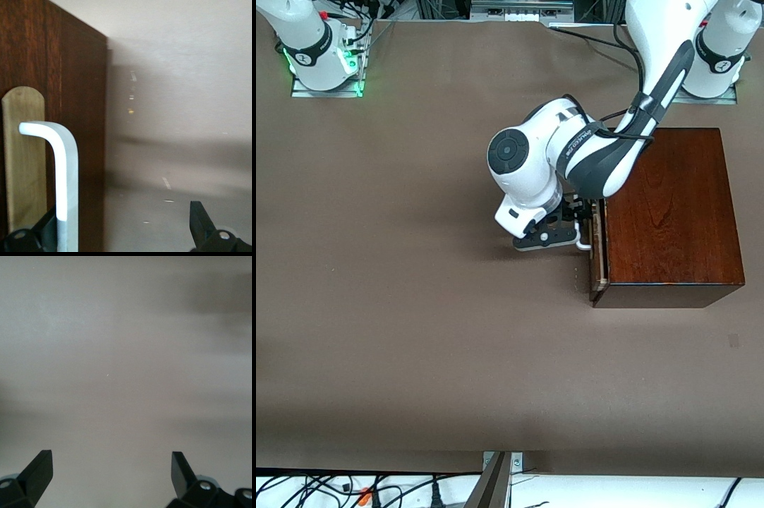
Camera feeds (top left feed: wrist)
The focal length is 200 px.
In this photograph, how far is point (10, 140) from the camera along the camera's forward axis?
13.3 cm

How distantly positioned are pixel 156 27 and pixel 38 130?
18.4 cm

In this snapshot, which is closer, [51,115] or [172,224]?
[51,115]

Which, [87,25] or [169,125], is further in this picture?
[169,125]

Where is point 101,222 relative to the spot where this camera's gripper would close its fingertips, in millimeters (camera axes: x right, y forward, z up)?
(-38, 124, -72)

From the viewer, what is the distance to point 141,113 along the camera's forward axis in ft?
0.845

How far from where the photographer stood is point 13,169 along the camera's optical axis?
5.33 inches

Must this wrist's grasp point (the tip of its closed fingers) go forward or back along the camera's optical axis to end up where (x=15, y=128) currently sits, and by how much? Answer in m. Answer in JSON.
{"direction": "back", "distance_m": 0.028}

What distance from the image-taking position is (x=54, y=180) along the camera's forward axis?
0.175m

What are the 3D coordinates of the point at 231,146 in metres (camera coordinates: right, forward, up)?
(0.119, 0.221, -0.023)

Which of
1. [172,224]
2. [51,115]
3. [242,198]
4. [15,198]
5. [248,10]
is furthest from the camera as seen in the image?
[172,224]

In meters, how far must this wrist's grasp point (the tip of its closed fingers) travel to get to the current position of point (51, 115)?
0.099

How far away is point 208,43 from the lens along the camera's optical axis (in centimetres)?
21.7

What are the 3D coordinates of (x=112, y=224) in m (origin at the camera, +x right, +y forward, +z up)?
(-0.019, 0.295, -0.143)

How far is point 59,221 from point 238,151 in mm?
193

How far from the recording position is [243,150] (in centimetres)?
21.6

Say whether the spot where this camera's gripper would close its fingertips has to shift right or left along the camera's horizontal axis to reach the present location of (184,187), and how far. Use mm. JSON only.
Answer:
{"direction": "right", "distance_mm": 69}

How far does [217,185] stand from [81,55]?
0.209m

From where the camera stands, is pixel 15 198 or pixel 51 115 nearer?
pixel 15 198

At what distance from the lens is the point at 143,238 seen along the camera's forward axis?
0.916ft

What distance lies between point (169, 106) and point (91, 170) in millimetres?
120

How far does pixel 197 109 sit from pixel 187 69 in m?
0.047

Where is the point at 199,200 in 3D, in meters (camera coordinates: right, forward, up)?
(0.091, 0.242, -0.092)

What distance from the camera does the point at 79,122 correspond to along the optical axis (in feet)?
0.704

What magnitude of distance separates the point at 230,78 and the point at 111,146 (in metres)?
0.169

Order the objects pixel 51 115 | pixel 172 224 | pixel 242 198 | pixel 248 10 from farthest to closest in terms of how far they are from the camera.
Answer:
pixel 172 224 → pixel 242 198 → pixel 248 10 → pixel 51 115

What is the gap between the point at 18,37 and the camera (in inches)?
5.59
